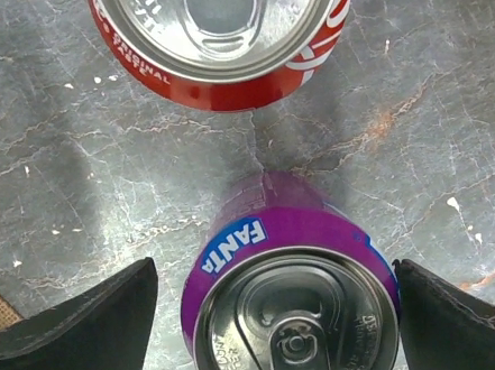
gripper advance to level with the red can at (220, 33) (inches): 0.4
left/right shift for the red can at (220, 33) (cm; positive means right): -1.1
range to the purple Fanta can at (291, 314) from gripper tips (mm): 38
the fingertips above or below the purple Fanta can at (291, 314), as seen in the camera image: above
